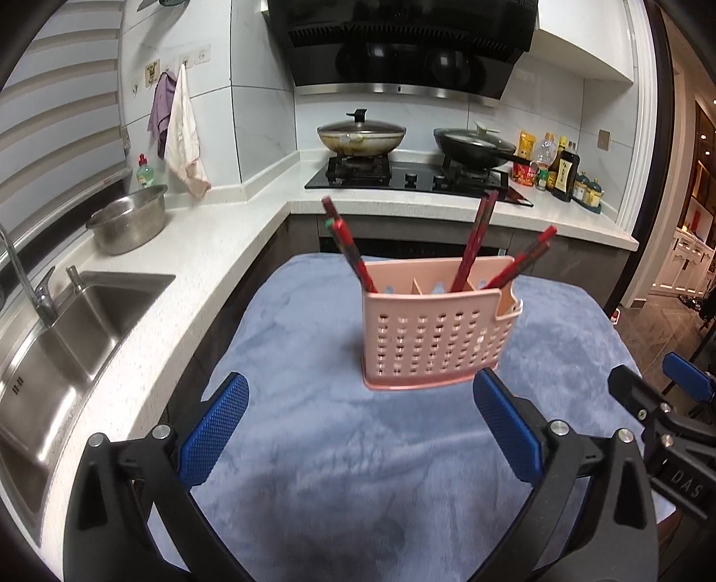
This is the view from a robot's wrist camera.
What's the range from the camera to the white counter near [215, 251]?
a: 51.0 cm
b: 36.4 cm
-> a
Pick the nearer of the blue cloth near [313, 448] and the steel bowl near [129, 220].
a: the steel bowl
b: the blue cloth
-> b
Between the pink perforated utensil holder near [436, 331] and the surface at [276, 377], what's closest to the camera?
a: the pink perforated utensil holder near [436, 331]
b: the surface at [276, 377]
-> a
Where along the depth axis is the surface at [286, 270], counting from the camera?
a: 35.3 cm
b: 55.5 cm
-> b
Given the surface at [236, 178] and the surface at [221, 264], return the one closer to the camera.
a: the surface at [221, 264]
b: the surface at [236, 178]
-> a
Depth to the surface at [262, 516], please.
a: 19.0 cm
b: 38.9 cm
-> a
